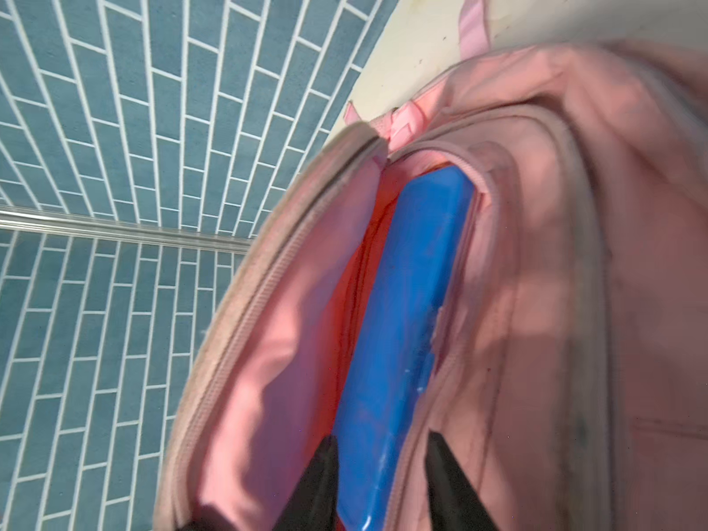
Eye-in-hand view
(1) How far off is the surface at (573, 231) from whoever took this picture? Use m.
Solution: 0.098
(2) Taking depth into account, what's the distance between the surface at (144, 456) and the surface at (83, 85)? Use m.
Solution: 0.620
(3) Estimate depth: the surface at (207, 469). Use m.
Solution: 0.098
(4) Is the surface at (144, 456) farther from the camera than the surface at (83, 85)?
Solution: yep
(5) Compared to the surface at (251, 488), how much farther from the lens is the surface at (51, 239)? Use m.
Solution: 0.605
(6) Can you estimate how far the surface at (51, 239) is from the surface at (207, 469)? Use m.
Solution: 0.864
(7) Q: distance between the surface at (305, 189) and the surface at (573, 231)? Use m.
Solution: 0.093
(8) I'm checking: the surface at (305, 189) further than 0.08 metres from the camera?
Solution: yep
